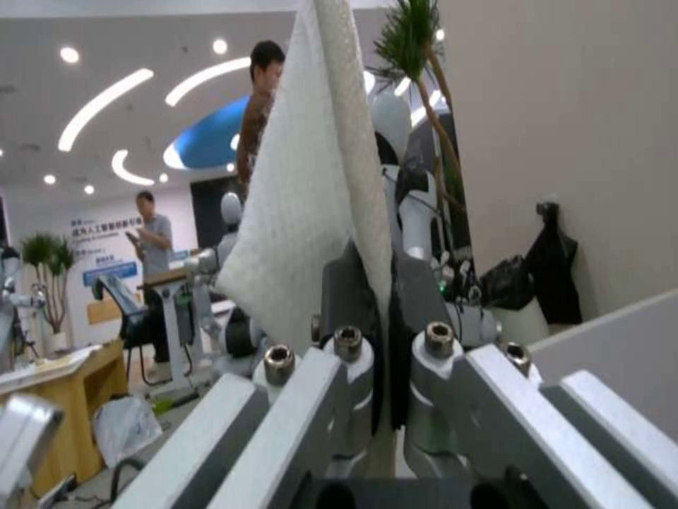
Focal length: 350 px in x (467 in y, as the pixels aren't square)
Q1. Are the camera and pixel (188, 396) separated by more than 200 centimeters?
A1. Yes

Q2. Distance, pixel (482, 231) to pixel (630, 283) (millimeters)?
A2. About 750 millimeters

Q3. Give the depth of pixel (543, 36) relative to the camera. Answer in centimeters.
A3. About 138.6 centimeters

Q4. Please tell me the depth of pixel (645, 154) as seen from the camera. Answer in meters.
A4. About 1.120 meters

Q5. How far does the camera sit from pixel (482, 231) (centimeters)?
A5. About 190.4 centimeters

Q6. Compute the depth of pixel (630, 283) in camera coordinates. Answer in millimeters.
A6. About 1217 millimeters

